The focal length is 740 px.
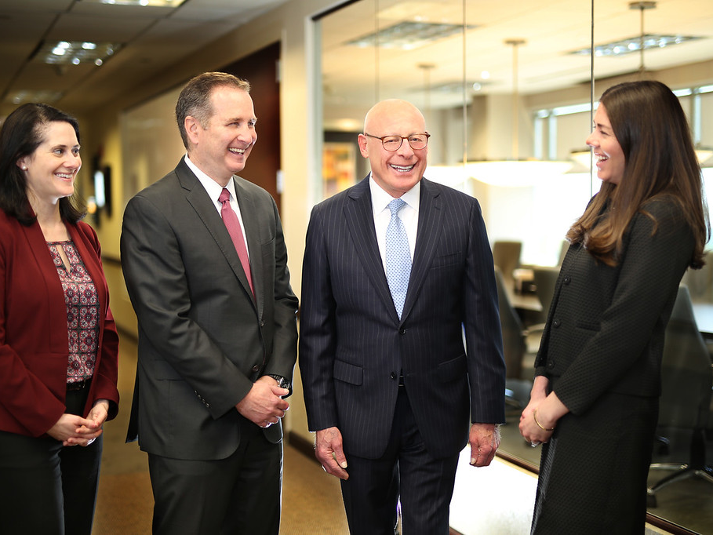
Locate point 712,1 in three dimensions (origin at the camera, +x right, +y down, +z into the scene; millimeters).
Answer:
(1220, -910, 2559)

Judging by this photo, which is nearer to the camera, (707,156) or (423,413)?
(423,413)

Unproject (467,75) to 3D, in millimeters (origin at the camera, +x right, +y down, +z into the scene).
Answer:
(552, -951, 3680)

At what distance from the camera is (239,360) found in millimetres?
2123

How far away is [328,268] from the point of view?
88.6 inches

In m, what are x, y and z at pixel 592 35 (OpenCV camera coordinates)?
(0.93, -0.92, 2.94)

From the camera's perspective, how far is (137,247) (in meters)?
2.07

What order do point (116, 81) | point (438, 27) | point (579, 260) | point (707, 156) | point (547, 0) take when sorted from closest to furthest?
1. point (579, 260)
2. point (707, 156)
3. point (547, 0)
4. point (438, 27)
5. point (116, 81)

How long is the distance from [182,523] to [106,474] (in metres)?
2.69

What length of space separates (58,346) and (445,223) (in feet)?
3.84

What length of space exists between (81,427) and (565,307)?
4.55 ft

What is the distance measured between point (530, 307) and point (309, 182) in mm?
1780

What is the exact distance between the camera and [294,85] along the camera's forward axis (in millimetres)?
4970

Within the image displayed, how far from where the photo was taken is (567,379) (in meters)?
1.90

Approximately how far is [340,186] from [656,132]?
3.07 meters

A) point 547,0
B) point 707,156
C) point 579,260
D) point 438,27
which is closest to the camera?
point 579,260

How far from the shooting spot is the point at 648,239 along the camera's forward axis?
1.80m

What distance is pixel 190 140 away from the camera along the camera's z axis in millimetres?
2179

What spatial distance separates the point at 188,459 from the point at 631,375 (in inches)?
47.8

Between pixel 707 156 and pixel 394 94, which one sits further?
pixel 394 94

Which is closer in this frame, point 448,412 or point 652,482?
point 448,412

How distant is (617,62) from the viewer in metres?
2.86

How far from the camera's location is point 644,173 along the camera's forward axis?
1.85 meters
